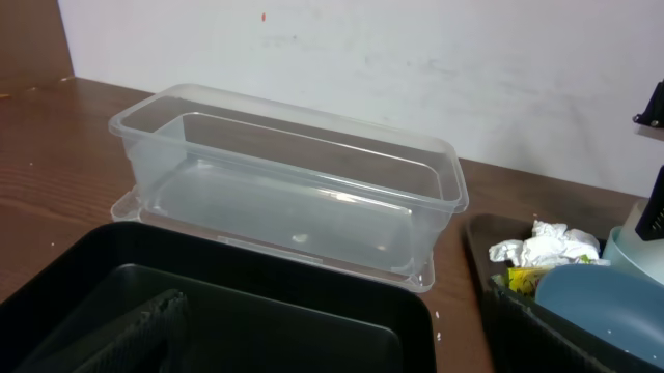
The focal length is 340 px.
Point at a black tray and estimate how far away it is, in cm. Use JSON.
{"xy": [288, 316], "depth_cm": 27.6}
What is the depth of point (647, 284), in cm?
31.0
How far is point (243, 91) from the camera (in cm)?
60.1
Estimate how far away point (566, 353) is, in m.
0.062
